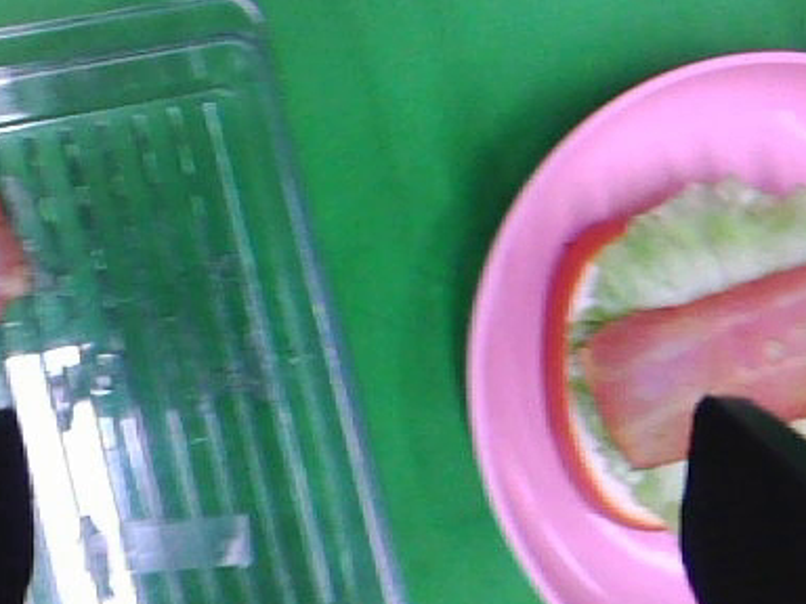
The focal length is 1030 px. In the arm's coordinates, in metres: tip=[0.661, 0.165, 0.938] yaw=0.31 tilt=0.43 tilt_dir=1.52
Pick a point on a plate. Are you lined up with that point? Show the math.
Plate: pixel (775, 118)
Spot straight below the gripper: (236, 326)
Offset right in the image: about 0.175 m
Offset up in the image: about 0.069 m
Image right, in the arm's axes = (cos(yaw), sin(yaw)) = (cos(0.31), sin(0.31)) = (0.952, 0.305)
Image up, in the arm's axes = (-sin(yaw), cos(yaw)) = (-0.305, 0.952)
Move = offset right * image right + offset up * image up = 0.175 * (0.952, 0.305) + 0.069 * (-0.305, 0.952) = (0.146, 0.119) m
New position = tip + move = (0.661, 0.165) + (0.146, 0.119) = (0.807, 0.284) m
Distance to move = sqrt(0.146^2 + 0.119^2) = 0.188 m
Lined up (within 0.02 m)? 0.188 >= 0.02, so no
